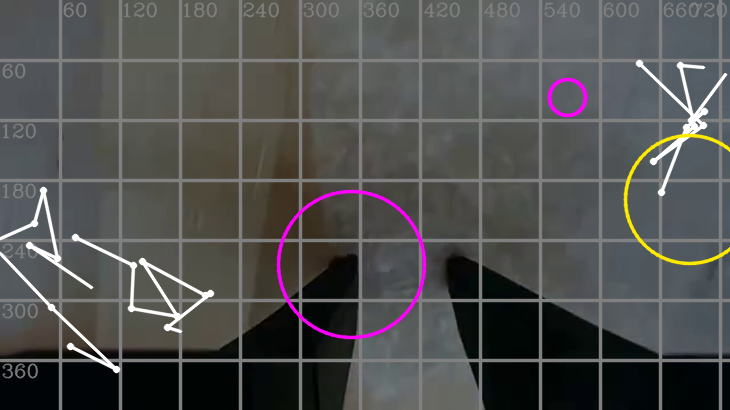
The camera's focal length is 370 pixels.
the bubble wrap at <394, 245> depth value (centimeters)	10.1
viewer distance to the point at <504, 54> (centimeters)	8.5
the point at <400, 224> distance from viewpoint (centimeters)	9.9
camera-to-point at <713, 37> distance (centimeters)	8.7
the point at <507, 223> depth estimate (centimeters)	10.1
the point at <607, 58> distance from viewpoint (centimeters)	8.7
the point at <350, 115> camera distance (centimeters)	8.8
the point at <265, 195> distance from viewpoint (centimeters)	9.3
